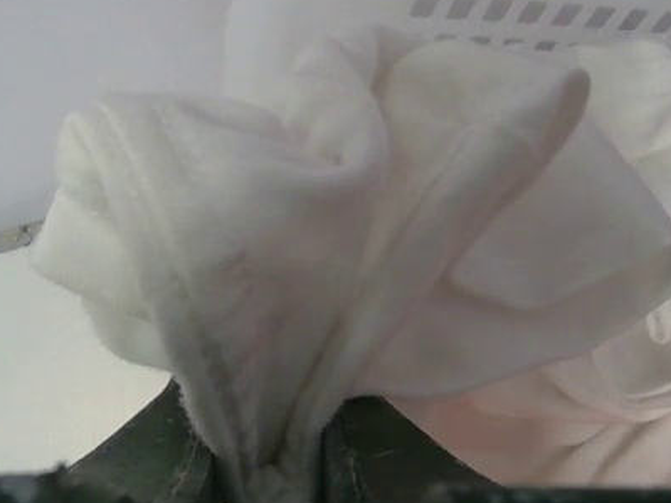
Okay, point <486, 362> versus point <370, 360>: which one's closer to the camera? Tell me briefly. point <370, 360>
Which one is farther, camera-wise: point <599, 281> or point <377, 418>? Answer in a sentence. It's point <599, 281>.
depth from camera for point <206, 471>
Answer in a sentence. It's 77 millimetres away.
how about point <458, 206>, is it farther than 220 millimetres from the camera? no
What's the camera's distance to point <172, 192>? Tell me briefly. 89 millimetres from the camera.
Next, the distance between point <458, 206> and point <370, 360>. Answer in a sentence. They're about 28 millimetres apart.
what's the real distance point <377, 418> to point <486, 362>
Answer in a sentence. I get 40 millimetres.
